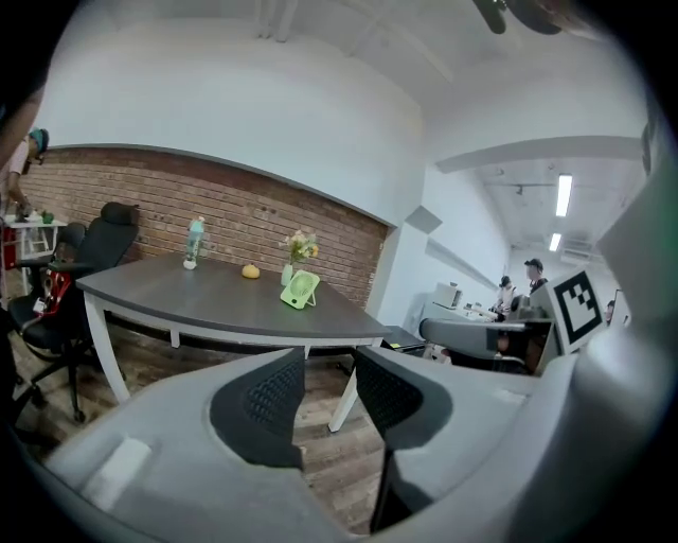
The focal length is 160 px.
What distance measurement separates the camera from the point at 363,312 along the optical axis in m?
0.839

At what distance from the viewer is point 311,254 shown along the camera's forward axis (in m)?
0.934

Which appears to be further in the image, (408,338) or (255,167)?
(408,338)

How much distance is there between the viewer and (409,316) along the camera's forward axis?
1.928m

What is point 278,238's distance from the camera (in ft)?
3.803

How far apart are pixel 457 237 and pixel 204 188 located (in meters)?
2.849

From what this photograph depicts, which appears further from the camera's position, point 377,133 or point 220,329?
point 377,133

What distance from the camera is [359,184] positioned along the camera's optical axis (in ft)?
3.953

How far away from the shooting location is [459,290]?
1.729 meters

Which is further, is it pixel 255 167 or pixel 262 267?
pixel 262 267

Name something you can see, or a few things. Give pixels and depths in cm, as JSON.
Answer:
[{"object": "fan", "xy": [302, 287], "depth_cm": 68.4}]

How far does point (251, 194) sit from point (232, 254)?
0.451 metres

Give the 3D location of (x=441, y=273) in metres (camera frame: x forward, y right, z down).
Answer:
(2.098, 1.526, 0.062)

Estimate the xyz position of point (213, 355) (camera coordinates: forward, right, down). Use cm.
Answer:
(102.0, -100.2, 70.9)

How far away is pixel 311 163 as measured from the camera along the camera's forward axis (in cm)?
102.5

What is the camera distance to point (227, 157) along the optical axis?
31.09 inches

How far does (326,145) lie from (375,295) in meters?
1.371

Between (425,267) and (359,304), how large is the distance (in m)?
1.036
